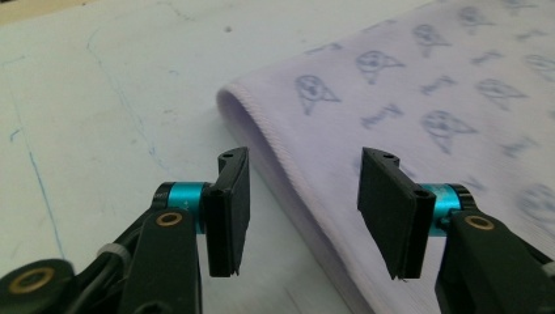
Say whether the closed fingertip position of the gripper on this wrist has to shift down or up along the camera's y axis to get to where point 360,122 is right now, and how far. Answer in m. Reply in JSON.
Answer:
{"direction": "up", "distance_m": 0.028}

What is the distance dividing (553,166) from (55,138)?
27.6cm

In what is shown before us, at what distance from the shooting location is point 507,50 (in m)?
0.211

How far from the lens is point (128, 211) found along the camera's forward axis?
13.4 cm

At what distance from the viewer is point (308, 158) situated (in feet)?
0.478

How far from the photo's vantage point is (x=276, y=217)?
13.5 cm

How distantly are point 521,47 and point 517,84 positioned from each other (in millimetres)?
46

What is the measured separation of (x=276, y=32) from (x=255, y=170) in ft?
0.402

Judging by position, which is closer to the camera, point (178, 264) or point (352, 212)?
point (178, 264)

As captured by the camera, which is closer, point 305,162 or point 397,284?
point 397,284

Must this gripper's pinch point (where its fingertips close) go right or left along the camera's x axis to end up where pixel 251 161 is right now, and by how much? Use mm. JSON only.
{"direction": "left", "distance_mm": 23}

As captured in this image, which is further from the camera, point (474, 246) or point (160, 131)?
point (160, 131)

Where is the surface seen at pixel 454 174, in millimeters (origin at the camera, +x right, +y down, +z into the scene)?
(95, 9, 151)

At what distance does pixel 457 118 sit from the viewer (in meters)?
0.172

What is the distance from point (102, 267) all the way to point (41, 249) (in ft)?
0.304

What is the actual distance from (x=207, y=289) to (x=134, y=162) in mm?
76

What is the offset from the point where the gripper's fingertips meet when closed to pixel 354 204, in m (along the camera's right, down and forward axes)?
(0.024, 0.013, 0.011)

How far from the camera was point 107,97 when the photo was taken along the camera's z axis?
0.567ft

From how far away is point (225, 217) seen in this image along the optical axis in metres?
0.073

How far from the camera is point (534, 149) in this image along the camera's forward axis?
16.3cm

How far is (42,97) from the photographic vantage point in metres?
0.171

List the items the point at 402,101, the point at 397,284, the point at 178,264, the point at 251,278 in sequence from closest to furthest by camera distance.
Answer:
the point at 178,264
the point at 397,284
the point at 251,278
the point at 402,101

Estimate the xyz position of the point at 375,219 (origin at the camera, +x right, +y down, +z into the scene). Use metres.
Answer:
(0.031, 0.020, 0.091)

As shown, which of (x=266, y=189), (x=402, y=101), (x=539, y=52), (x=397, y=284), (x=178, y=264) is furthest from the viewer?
(x=539, y=52)

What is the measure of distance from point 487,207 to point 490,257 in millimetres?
106

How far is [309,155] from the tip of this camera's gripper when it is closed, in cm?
3.5

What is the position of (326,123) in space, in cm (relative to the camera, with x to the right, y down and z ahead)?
(2.7, -1.9, 15.9)
